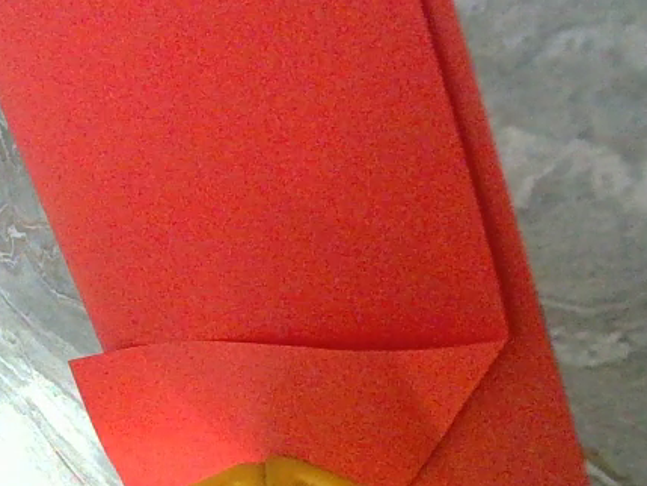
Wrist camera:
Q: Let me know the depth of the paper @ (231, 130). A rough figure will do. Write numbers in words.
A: Seventy-two millimetres
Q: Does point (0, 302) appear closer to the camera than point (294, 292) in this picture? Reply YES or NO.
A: NO
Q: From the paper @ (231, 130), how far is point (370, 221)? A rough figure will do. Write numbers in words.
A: Twenty-two millimetres
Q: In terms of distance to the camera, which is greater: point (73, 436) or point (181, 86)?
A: Point (73, 436)
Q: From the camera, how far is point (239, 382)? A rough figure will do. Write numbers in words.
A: Eighty-nine millimetres
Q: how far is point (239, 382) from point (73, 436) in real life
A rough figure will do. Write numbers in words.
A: One hundred six millimetres
